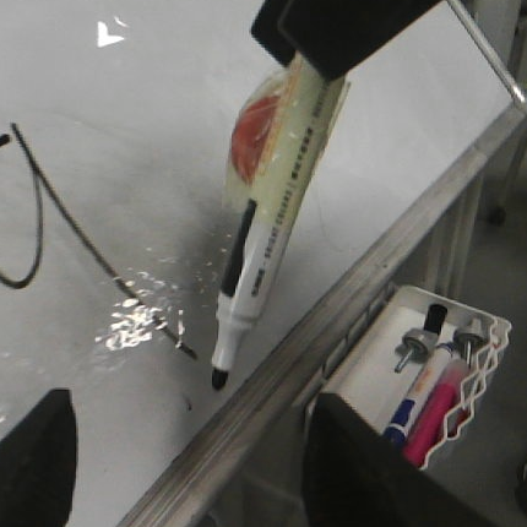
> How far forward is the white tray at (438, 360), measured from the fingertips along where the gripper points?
I'd say 13.3 inches.
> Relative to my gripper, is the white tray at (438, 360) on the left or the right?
That's right.
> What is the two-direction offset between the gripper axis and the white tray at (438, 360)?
Go 8.1 inches to the right and 7.1 inches down.
